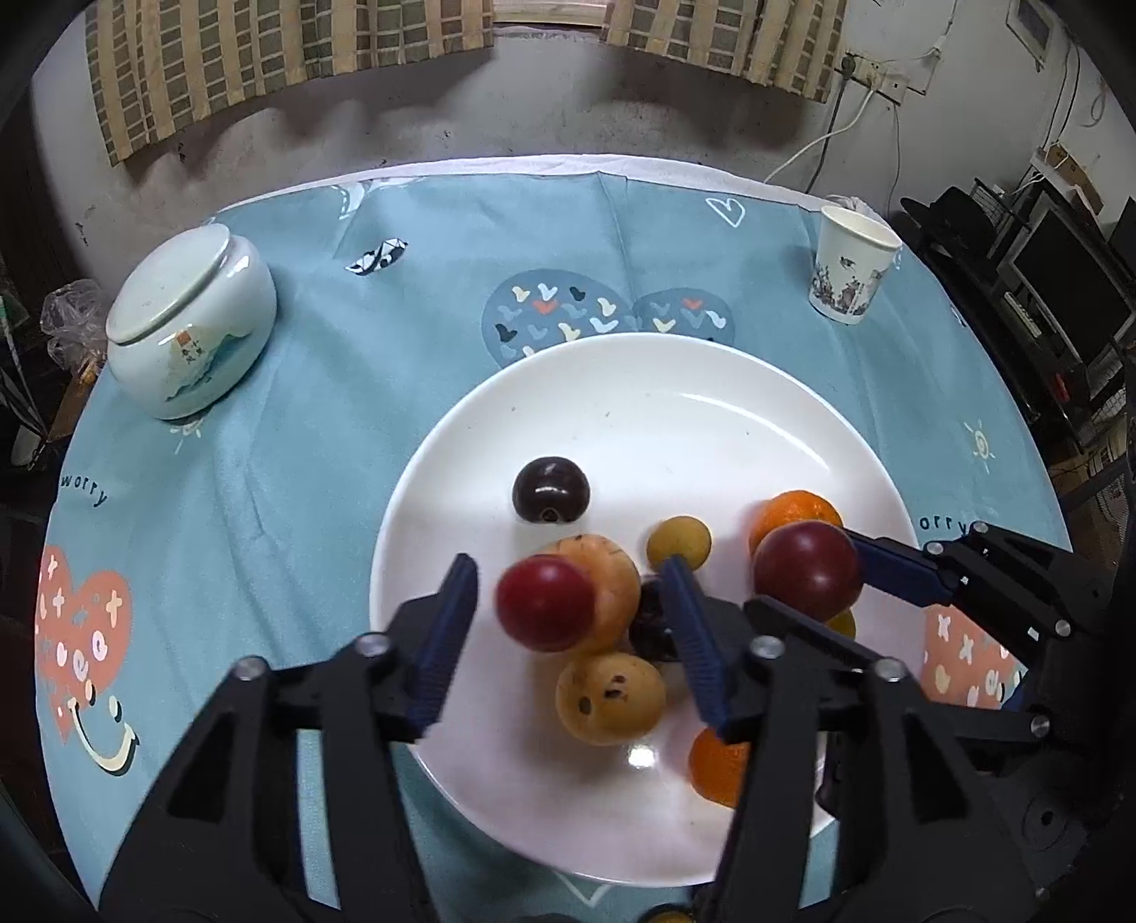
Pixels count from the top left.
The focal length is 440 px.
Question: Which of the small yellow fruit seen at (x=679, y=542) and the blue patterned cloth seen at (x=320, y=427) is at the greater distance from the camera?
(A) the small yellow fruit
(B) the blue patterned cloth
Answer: (B)

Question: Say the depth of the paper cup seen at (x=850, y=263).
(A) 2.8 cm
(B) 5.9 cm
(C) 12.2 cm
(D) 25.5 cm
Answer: (D)

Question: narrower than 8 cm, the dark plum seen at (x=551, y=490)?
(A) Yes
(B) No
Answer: (A)

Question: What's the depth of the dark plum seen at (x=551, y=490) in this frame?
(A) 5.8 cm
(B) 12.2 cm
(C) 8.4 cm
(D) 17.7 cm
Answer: (D)

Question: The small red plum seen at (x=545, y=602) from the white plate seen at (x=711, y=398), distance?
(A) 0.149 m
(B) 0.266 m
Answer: (A)

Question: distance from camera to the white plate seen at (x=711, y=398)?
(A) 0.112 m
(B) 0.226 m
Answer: (B)

